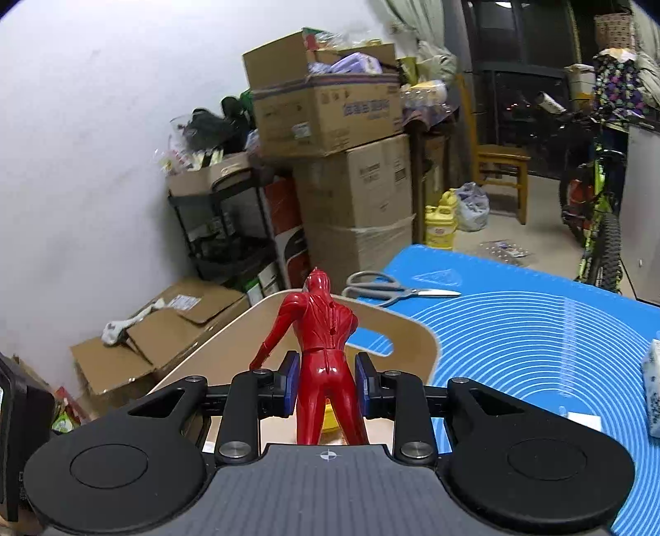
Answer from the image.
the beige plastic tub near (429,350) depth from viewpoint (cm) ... 26
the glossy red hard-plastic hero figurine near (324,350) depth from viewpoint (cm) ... 13
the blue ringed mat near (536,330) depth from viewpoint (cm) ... 38
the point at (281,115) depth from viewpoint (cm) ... 79
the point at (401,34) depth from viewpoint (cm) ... 137
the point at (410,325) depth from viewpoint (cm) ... 28
